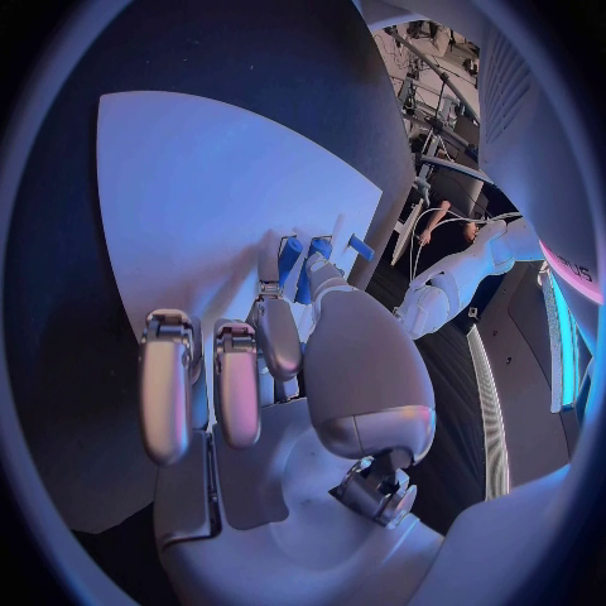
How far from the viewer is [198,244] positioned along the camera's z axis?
9.3 centimetres

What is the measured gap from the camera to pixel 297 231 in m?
0.16

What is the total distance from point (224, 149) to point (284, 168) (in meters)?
0.05

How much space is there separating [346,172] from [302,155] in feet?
0.27

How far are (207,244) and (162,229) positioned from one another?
31mm

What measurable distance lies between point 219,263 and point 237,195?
40mm

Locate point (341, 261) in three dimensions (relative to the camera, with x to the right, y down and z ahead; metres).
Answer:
(0.074, -0.055, 0.286)

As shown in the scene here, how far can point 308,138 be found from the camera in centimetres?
11.4

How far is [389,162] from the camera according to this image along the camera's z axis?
0.849ft

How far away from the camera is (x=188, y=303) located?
10.5 cm

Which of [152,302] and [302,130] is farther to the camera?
[302,130]

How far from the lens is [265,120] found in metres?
0.08

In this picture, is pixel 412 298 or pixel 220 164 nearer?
pixel 220 164

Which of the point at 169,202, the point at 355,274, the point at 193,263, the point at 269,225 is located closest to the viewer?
the point at 169,202

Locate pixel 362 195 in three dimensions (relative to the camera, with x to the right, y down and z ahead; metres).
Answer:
(0.099, -0.132, 0.234)

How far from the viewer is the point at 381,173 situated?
0.26m

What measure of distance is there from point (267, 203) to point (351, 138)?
0.12 meters

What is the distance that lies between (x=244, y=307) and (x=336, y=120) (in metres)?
0.17

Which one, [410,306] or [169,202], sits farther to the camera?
[410,306]

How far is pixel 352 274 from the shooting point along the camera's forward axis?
16.64 inches

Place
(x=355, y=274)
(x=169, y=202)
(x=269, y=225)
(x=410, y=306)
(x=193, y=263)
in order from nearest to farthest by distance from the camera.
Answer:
(x=169, y=202) < (x=193, y=263) < (x=269, y=225) < (x=410, y=306) < (x=355, y=274)

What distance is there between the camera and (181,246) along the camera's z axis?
0.08 metres

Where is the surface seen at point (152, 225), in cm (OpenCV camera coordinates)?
(-7.5, -3.1, 6.6)
